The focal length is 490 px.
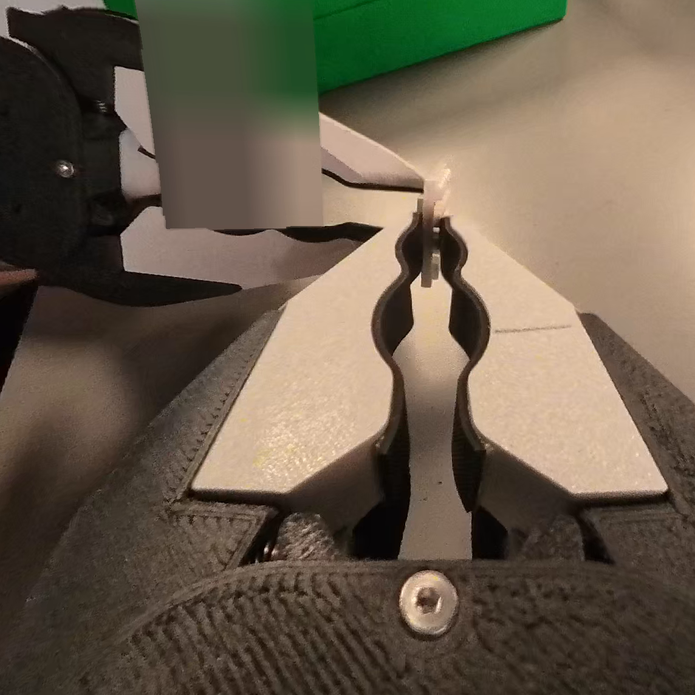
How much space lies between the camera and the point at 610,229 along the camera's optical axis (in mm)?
188

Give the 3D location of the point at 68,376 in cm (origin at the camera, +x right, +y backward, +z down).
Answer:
(-12.5, -26.2, 0.7)

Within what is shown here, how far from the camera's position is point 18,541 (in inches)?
8.73

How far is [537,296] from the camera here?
0.308 feet

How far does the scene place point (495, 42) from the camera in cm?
29.3

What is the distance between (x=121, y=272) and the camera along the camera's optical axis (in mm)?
184

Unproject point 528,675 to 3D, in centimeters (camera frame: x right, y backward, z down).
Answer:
(1.8, -4.9, 2.9)

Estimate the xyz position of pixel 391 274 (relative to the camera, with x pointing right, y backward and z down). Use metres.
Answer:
(0.011, -0.105, -0.017)

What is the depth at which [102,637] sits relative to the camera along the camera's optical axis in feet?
0.206

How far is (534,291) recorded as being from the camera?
0.313 feet

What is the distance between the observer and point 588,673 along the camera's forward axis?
0.048 meters

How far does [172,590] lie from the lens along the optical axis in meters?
0.065
